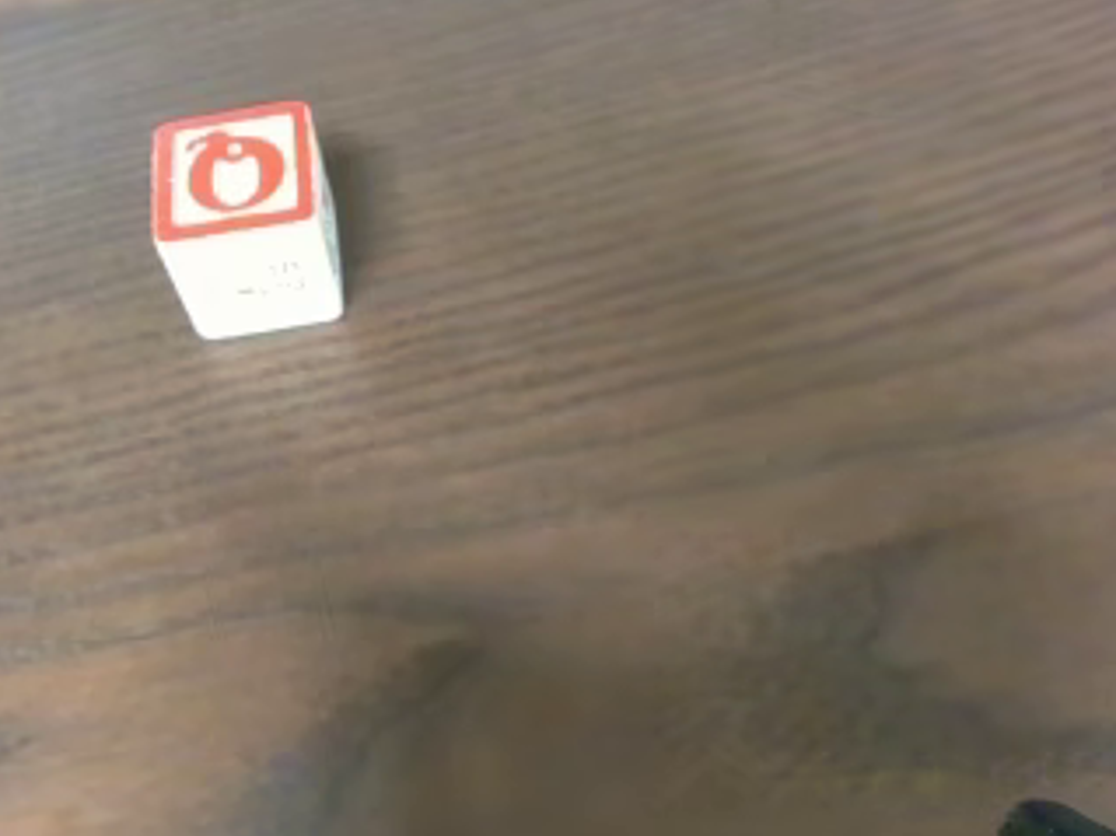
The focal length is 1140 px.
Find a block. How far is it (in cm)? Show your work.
Position in the image: (239, 183)
Endpoints: (225, 114), (262, 332)
Span in pixels = √((262 - 225)² + (332 - 114)²) = 221 px
True span ≈ 4.1 cm
Depth = focal length · true span / span in pixels = 1140 · 4.1 / 221 = 21.1 cm
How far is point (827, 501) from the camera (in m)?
0.198
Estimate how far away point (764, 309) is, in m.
0.217
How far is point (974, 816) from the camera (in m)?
0.172
